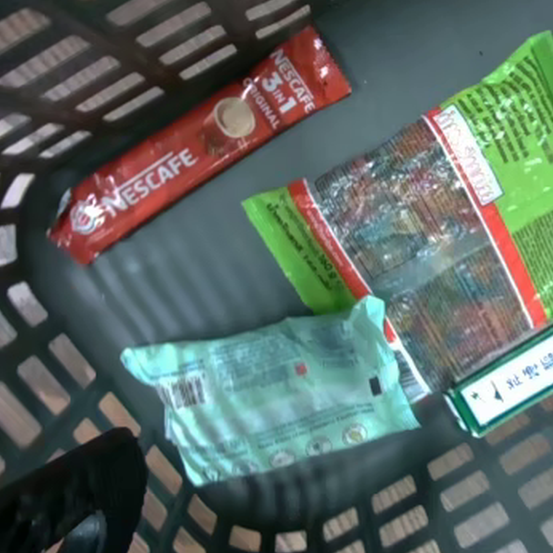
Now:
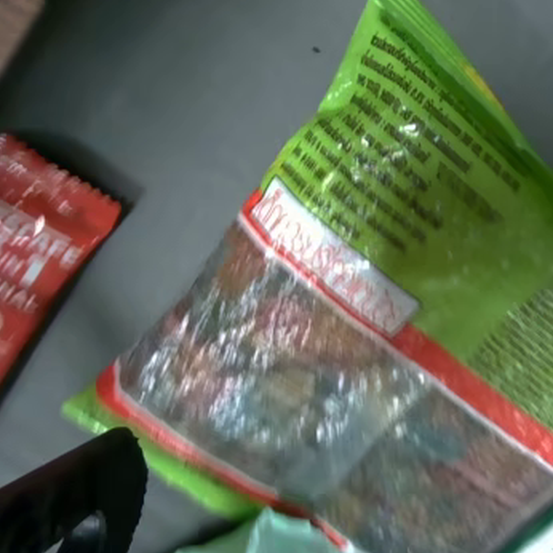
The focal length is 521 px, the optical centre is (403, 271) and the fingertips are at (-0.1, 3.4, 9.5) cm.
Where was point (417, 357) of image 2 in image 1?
[489, 224]
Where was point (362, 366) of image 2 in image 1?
[458, 221]
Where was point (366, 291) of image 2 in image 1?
[480, 177]
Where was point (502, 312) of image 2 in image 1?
[538, 213]
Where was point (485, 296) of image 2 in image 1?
[534, 201]
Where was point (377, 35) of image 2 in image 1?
[528, 57]
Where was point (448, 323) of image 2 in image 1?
[511, 210]
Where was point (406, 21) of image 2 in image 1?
[545, 56]
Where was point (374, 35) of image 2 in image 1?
[526, 56]
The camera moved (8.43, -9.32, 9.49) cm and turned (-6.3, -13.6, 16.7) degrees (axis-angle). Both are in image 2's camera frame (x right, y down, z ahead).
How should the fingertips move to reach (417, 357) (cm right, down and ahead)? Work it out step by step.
In image 1: (489, 224)
Lens distortion: small
Corrected for the turn = (489, 224) rotated by (6.3, 13.6, -16.7) degrees = (597, 117)
Parallax in y = 117 − 357 = -240 px
Pixels from centre = 117 − 271 = -154 px
Depth = (focal length × move down − pixels from centre × move ahead) ÷ parallax = (521 × (-9.32) − (-154) × 9.49) ÷ (-240) = (-4855.72 − (-1461.46)) ÷ (-240) = -3394.26 ÷ (-240) = 14.1 cm
Right of the camera = (x − centre x) × depth ÷ focal length = (417 − 403) × 14.1 ÷ 521 = 0.4 cm
Down from the camera = (y − centre y) × depth ÷ focal length = (357 − 271) × 14.1 ÷ 521 = 2.3 cm
From the fingertips = (right, down, depth) − fingertips = (0.4, 2.3, 14.1) − (-0.1, 3.4, 9.5) = (0.5, -1.1, 4.6) cm
Between the fingers? no
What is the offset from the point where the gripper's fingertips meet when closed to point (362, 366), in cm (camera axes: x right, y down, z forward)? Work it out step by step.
In image 1: (458, 221)
Lens distortion: small
Corrected for the turn = (458, 221) rotated by (6.3, 13.6, -16.7) degrees = (562, 125)
Parallax in y = 125 − 366 = -241 px
Pixels from centre = 125 − 271 = -146 px
Depth = (focal length × move down − pixels from centre × move ahead) ÷ parallax = (521 × (-9.32) − (-146) × 9.49) ÷ (-241) = (-4855.72 − (-1385.54)) ÷ (-241) = -3470.18 ÷ (-241) = 14.4 cm
Right of the camera = (x − centre x) × depth ÷ focal length = (362 − 403) × 14.4 ÷ 521 = -1.1 cm
Down from the camera = (y − centre y) × depth ÷ focal length = (366 − 271) × 14.4 ÷ 521 = 2.6 cm
From the fingertips = (right, down, depth) − fingertips = (-1.1, 2.6, 14.4) − (-0.1, 3.4, 9.5) = (-1.0, -0.8, 4.9) cm
Between the fingers? no
